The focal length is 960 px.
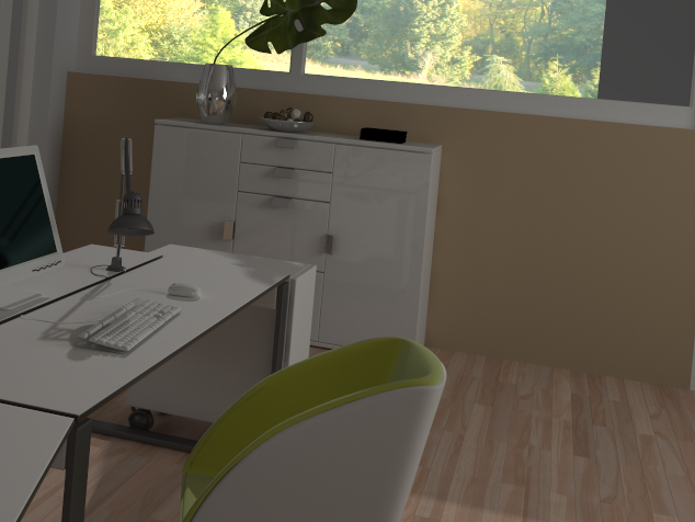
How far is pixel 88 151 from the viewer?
18.7 ft

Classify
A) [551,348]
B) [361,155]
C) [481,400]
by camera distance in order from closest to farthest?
1. [481,400]
2. [361,155]
3. [551,348]

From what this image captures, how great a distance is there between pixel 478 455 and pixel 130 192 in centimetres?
185

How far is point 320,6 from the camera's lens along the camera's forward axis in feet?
16.4

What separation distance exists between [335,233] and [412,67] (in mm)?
1044

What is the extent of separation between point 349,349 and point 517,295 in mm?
3008

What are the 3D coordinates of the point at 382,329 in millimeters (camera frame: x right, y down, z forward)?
(171, 338, 5088)

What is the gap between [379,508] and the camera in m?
2.15

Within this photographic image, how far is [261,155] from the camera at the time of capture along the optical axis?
5.07 meters

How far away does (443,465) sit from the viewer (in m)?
3.86

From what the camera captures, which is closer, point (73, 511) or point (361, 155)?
point (73, 511)

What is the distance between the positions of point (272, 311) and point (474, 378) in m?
1.67

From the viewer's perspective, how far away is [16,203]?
2.79m

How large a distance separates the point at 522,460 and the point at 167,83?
2.89 meters

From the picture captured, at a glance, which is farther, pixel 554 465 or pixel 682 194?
pixel 682 194

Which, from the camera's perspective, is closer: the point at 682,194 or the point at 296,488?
the point at 296,488

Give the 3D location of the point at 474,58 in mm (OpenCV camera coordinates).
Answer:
(695, -1096, 5228)

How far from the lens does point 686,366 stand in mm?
5175

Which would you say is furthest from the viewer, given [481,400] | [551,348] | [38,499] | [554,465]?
[551,348]

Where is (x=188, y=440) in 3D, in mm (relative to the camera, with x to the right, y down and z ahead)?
(-596, 656, 3726)

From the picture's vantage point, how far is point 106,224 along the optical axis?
574cm

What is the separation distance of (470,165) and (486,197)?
191 mm

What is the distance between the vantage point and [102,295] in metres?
2.96
